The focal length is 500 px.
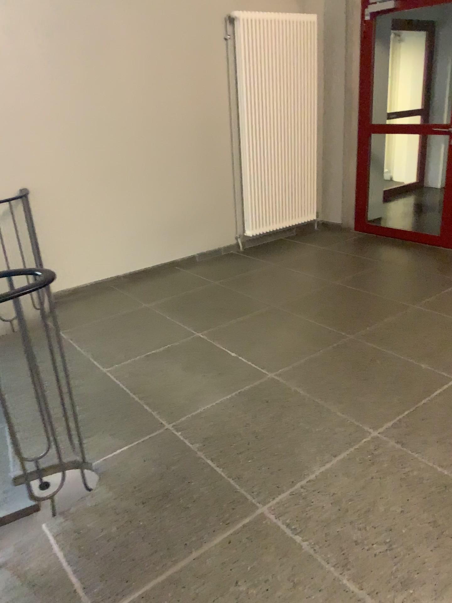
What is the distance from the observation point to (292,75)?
4.84 m

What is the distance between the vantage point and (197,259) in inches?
191

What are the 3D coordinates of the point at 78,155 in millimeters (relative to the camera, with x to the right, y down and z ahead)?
(-1161, -1098, 3936)

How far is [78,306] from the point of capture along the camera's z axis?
12.9 ft

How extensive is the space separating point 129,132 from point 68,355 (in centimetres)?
202

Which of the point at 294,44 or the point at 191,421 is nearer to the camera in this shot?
the point at 191,421

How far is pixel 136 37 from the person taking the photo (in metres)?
3.96

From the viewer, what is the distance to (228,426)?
238 cm

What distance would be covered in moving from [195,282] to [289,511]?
8.62 ft

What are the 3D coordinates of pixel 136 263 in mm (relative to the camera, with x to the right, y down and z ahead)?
(-800, -281, 4516)

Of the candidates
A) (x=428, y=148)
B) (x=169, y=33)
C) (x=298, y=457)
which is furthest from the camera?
(x=428, y=148)

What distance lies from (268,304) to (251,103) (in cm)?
211

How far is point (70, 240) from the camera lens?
13.4 feet

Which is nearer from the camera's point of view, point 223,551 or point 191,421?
point 223,551

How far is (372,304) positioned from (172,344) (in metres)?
1.47

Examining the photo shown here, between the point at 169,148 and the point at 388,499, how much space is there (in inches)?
136

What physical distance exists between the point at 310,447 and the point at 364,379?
65cm

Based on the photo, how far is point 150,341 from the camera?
327cm

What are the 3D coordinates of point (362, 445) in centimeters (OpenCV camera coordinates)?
(60, 66, 218)

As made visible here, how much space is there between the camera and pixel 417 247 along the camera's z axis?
4.78 meters

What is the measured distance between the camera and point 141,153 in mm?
4262

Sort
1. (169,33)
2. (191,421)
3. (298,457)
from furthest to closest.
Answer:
(169,33)
(191,421)
(298,457)

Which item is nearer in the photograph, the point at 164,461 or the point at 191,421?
the point at 164,461
